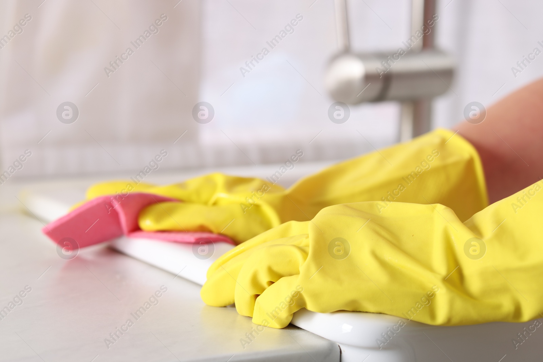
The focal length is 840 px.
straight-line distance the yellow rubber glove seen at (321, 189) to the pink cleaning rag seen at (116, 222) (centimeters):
15
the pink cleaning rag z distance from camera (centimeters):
59
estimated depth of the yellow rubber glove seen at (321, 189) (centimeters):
60
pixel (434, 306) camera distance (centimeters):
42
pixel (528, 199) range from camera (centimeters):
44
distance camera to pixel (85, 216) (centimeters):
58
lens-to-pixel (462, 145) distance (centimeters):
62
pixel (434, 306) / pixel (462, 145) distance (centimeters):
23
